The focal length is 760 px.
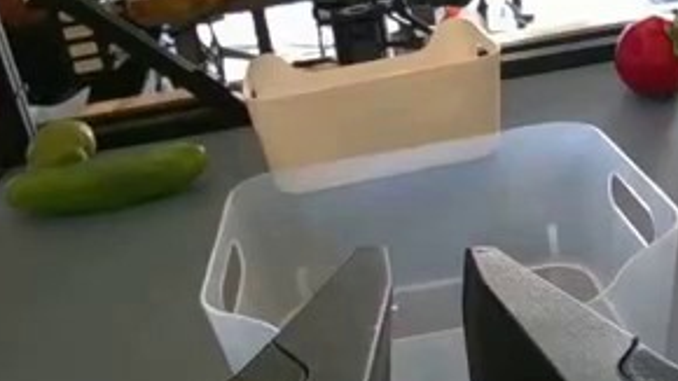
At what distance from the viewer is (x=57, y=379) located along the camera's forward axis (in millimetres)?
418

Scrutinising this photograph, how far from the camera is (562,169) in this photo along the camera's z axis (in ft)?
1.296

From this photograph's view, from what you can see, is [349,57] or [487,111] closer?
[487,111]

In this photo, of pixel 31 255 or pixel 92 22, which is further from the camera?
pixel 92 22

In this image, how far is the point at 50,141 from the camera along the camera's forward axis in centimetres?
68.4

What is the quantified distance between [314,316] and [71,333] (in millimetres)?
413

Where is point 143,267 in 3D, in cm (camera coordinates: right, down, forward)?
(-13.1, 5.2, 52.0)

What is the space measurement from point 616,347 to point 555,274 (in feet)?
1.144

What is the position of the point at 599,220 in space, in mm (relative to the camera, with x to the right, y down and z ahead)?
(134, 15, 385)

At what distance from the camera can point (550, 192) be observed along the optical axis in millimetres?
401

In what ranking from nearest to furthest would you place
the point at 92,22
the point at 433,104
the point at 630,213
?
the point at 630,213
the point at 433,104
the point at 92,22

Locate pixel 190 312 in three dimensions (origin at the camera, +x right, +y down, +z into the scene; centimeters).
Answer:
(-8.7, 7.1, 45.4)

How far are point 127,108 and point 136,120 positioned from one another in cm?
2.2

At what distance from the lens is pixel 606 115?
0.611 meters

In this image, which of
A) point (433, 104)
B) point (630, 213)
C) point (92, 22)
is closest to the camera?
point (630, 213)

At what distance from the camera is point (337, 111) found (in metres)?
0.558

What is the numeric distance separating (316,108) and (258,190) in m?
0.168

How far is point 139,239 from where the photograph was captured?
22.06 inches

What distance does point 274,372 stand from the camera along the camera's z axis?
0.230 feet

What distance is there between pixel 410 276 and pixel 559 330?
1.148 feet

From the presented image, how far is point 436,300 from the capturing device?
1.353 ft

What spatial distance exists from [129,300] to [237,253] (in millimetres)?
118
